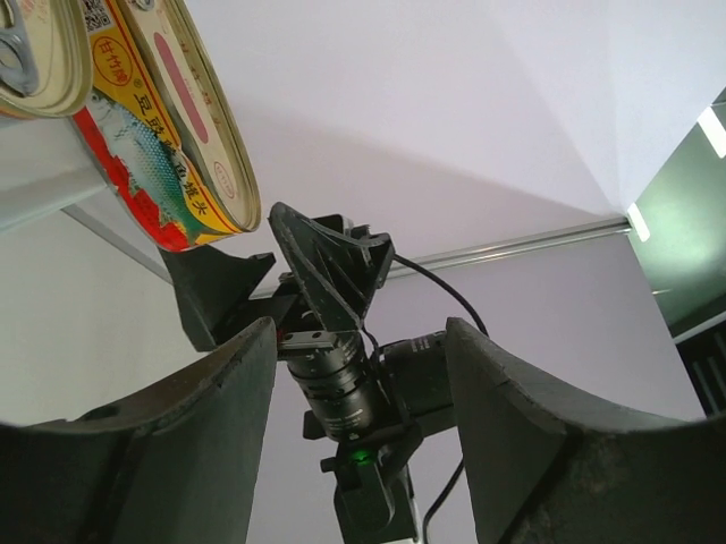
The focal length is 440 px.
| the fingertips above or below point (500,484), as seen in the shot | above |
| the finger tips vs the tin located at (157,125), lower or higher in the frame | lower |
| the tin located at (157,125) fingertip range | 12.5cm |
